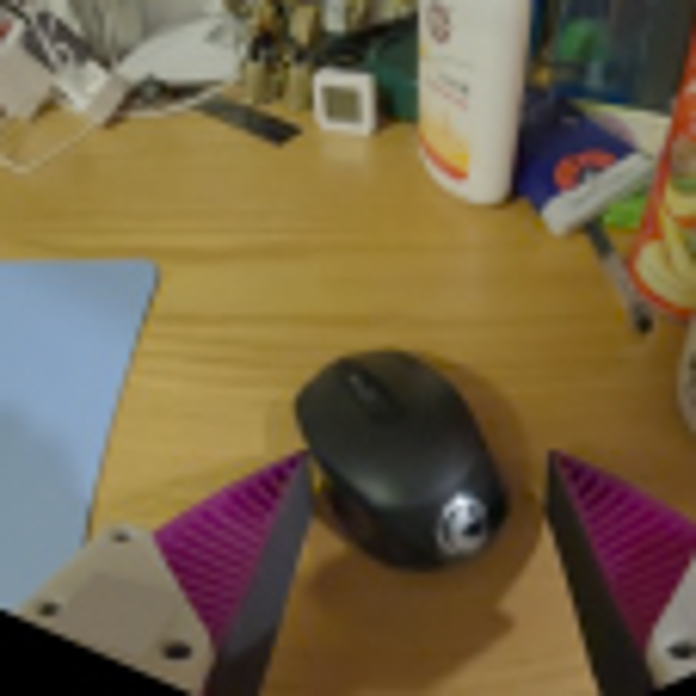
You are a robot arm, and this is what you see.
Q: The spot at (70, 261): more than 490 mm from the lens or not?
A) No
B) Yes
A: A) No
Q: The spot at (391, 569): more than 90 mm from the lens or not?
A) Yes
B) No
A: A) Yes
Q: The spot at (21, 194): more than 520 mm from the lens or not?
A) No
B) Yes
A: A) No
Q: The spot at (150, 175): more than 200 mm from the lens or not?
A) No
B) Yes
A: B) Yes
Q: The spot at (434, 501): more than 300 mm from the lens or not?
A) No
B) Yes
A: A) No
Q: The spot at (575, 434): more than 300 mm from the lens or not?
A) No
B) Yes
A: A) No
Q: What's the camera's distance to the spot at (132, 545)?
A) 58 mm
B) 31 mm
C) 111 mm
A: C) 111 mm
